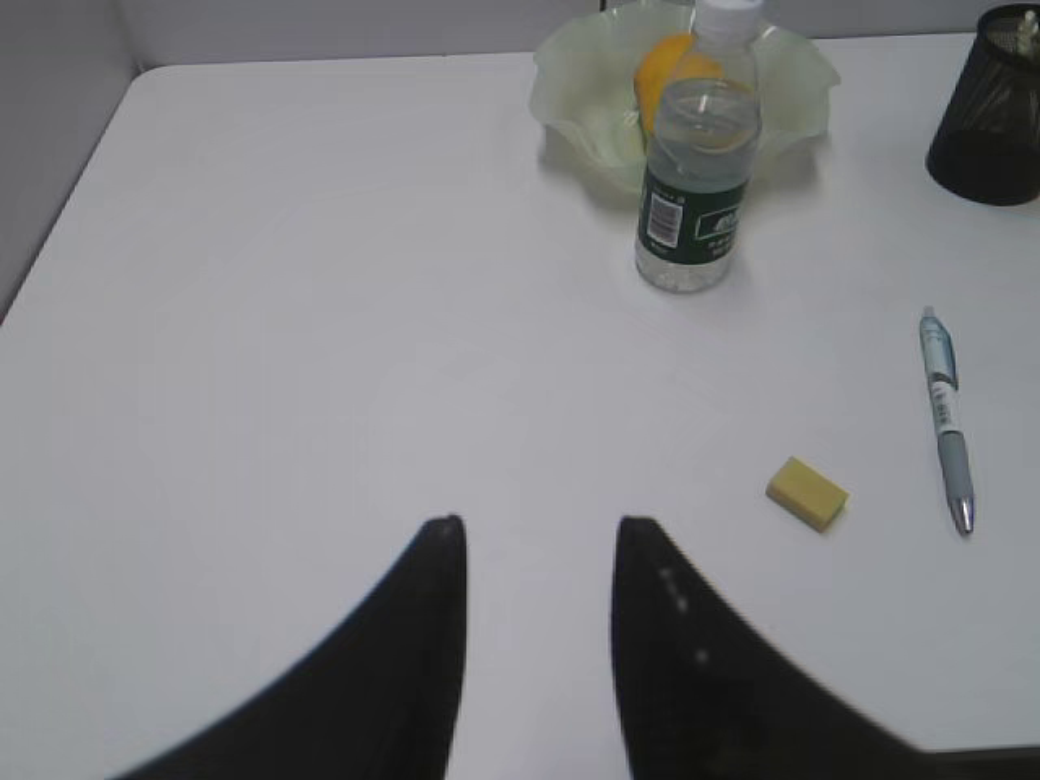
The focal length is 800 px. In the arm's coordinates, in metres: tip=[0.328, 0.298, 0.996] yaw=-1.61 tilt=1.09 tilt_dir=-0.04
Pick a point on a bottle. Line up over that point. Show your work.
Bottle: at (702, 145)
Going straight down, the gripper lands: below the picture
Gap right in the picture: about 0.089 m
Gap up in the picture: about 0.309 m
Picture right, in the arm's axes = (cos(yaw), sin(yaw)) = (cos(-1.61), sin(-1.61)) = (-0.039, -0.999)
Picture up, in the arm's axes = (-sin(yaw), cos(yaw)) = (0.999, -0.039)
Move = gap right * picture right + gap up * picture up = 0.089 * (-0.039, -0.999) + 0.309 * (0.999, -0.039) = (0.305, -0.101) m
Goal = tip + move = (0.328, 0.298) + (0.305, -0.101) = (0.633, 0.197) m
Distance to move = sqrt(0.305^2 + (-0.101)^2) = 0.321 m
Lined up before moving (within 0.02 m)? 0.321 >= 0.02, so no
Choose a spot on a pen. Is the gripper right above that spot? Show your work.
Pen: at (936, 348)
Going straight down, the gripper lands: below the picture
Gap right in the picture: about 0.225 m
Gap up in the picture: about 0.250 m
Picture right, in the arm's axes = (cos(yaw), sin(yaw)) = (cos(-1.61), sin(-1.61)) = (-0.039, -0.999)
Picture up, in the arm's axes = (-sin(yaw), cos(yaw)) = (0.999, -0.039)
Move = gap right * picture right + gap up * picture up = 0.225 * (-0.039, -0.999) + 0.250 * (0.999, -0.039) = (0.241, -0.235) m
Goal = tip + move = (0.328, 0.298) + (0.241, -0.235) = (0.569, 0.063) m
Distance to move = sqrt(0.241^2 + (-0.235)^2) = 0.337 m
Lined up (within 0.02 m)? 0.337 >= 0.02, so no
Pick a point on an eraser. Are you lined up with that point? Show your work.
Eraser: at (803, 491)
Going straight down, the gripper lands: below the picture
Gap right in the picture: about 0.132 m
Gap up in the picture: about 0.157 m
Picture right, in the arm's axes = (cos(yaw), sin(yaw)) = (cos(-1.61), sin(-1.61)) = (-0.039, -0.999)
Picture up, in the arm's axes = (-sin(yaw), cos(yaw)) = (0.999, -0.039)
Move = gap right * picture right + gap up * picture up = 0.132 * (-0.039, -0.999) + 0.157 * (0.999, -0.039) = (0.152, -0.138) m
Goal = tip + move = (0.328, 0.298) + (0.152, -0.138) = (0.480, 0.160) m
Distance to move = sqrt(0.152^2 + (-0.138)^2) = 0.205 m
Lined up (within 0.02 m)? 0.205 >= 0.02, so no
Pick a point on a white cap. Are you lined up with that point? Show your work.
White cap: at (717, 23)
Going straight down, the gripper lands: below the picture
Gap right in the picture: about 0.087 m
Gap up in the picture: about 0.321 m
Picture right, in the arm's axes = (cos(yaw), sin(yaw)) = (cos(-1.61), sin(-1.61)) = (-0.039, -0.999)
Picture up, in the arm's axes = (-sin(yaw), cos(yaw)) = (0.999, -0.039)
Move = gap right * picture right + gap up * picture up = 0.087 * (-0.039, -0.999) + 0.321 * (0.999, -0.039) = (0.317, -0.099) m
Goal = tip + move = (0.328, 0.298) + (0.317, -0.099) = (0.645, 0.199) m
Distance to move = sqrt(0.317^2 + (-0.099)^2) = 0.332 m
Lined up (within 0.02 m)? 0.332 >= 0.02, so no
